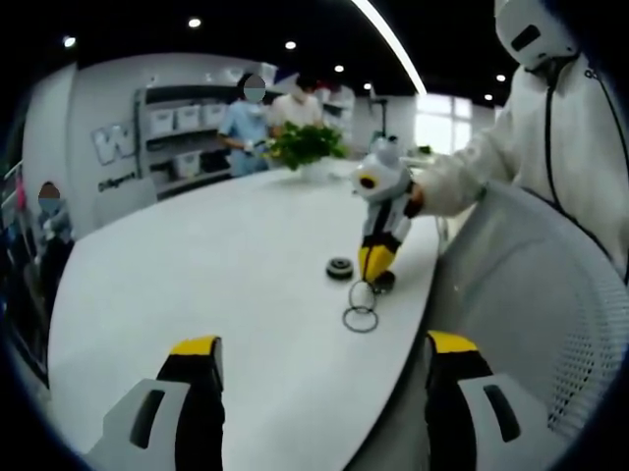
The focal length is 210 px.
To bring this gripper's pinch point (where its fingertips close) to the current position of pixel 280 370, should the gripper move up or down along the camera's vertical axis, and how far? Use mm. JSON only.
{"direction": "down", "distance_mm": 73}

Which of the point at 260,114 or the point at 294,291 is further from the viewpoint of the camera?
the point at 260,114

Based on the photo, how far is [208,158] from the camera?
2.212 metres

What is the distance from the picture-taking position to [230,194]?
83.2cm

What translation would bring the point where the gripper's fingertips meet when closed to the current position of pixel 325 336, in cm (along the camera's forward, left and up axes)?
(10.6, -0.3, -5.1)

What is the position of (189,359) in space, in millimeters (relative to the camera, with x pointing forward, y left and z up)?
(69, 59, -54)

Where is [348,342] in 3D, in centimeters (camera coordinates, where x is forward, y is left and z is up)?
(21.2, -3.1, -11.4)

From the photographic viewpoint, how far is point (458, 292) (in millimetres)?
234

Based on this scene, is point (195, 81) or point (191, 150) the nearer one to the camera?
point (195, 81)

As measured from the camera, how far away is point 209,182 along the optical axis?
7.940 feet

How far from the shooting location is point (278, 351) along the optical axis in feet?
0.655

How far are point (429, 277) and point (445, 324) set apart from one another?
109 millimetres

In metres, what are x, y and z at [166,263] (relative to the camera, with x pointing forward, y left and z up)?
(0.348, 0.319, -0.048)

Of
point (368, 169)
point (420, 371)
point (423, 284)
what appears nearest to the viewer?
point (420, 371)

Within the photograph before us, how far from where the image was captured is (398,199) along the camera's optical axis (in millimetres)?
278

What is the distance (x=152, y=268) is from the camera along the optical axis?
0.329 meters

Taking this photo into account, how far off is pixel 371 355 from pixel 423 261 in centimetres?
22.8

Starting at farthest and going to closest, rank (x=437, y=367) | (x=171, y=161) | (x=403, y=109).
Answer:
(x=403, y=109)
(x=171, y=161)
(x=437, y=367)

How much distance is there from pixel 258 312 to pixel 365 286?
0.156 metres

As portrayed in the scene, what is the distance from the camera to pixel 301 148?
866 mm

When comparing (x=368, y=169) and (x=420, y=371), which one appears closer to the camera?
(x=420, y=371)

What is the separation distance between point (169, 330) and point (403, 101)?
566.1 centimetres

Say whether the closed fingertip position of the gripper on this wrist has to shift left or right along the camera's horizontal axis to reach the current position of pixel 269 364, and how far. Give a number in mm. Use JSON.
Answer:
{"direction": "left", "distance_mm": 56}

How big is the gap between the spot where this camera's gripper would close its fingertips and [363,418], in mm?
104

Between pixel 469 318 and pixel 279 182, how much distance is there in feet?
3.334

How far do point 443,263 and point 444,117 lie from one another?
5.066 meters

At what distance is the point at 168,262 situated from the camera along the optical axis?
0.352m
